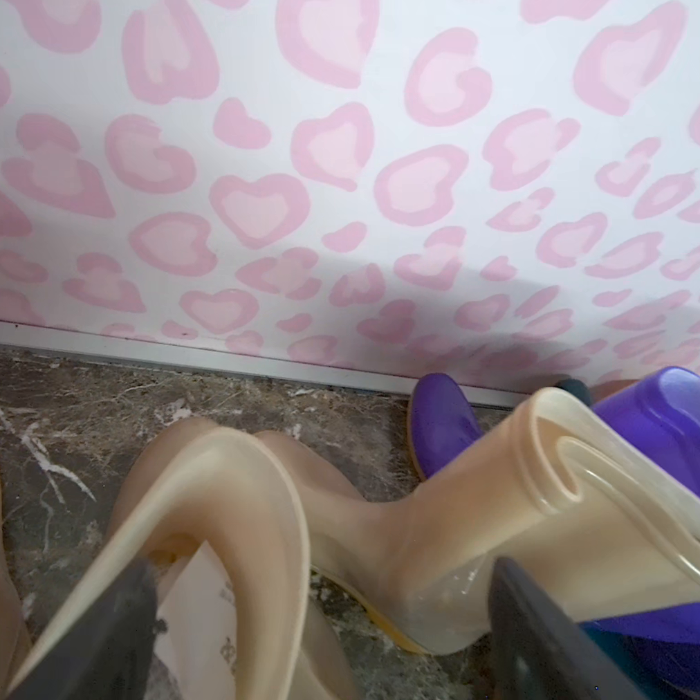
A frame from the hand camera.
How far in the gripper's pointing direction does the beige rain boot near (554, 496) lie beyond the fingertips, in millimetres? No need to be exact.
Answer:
92 millimeters
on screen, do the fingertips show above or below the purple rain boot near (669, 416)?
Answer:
below
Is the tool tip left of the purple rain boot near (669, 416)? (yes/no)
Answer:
yes
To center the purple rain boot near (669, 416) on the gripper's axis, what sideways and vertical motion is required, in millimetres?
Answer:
right: 217 millimeters and down: 92 millimeters
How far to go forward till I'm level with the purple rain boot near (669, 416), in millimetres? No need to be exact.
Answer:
169 millimeters
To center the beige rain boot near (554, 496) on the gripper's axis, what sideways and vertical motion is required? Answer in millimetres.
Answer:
right: 107 millimeters and down: 76 millimeters
